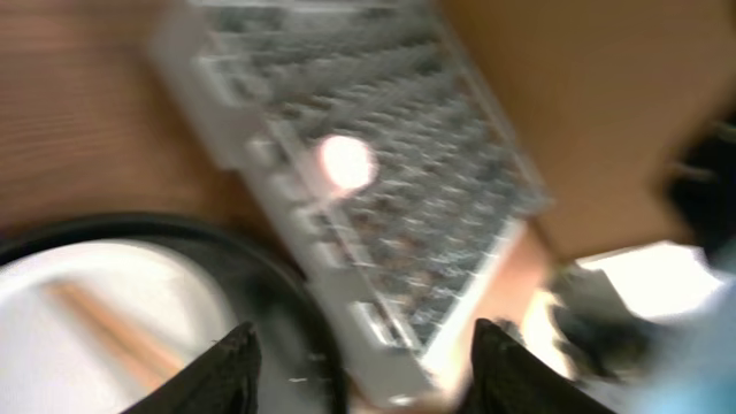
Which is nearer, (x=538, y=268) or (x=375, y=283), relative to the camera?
(x=375, y=283)

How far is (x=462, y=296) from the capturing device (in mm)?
552

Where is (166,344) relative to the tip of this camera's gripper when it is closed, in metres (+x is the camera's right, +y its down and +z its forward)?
(-0.169, 0.081, 0.215)

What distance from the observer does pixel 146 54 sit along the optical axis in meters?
0.400

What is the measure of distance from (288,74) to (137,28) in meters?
0.173

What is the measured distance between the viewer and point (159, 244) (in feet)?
1.099

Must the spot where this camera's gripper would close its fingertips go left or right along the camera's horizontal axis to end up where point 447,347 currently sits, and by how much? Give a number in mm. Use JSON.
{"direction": "right", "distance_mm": 114}

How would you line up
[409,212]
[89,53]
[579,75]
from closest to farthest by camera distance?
1. [89,53]
2. [409,212]
3. [579,75]

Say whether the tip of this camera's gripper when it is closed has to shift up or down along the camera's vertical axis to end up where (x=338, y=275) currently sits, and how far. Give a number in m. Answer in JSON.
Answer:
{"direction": "down", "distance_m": 0.033}

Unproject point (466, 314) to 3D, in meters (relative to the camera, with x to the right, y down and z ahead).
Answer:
(0.154, 0.168, 0.589)

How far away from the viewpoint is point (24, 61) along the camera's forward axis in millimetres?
324

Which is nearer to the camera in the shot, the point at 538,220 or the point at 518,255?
the point at 518,255

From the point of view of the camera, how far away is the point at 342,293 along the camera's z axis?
1.248ft

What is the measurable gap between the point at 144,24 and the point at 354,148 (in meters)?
0.274

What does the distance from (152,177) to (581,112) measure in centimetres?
70.9

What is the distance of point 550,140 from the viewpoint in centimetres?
75.1

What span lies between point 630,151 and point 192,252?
74.3 cm

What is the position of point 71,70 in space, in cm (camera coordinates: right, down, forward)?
(-27.8, -12.9, 34.6)

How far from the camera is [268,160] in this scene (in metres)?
0.371

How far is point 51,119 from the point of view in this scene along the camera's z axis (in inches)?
12.63

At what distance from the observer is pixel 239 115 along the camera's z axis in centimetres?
36.5

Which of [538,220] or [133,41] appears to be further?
[538,220]

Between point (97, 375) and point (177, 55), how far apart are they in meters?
0.300

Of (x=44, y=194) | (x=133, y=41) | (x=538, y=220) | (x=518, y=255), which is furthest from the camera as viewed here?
(x=538, y=220)

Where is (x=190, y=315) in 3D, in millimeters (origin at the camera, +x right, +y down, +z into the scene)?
(-158, 95, 329)

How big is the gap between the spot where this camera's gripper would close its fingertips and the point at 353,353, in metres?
0.333

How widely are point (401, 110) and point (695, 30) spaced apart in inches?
17.79
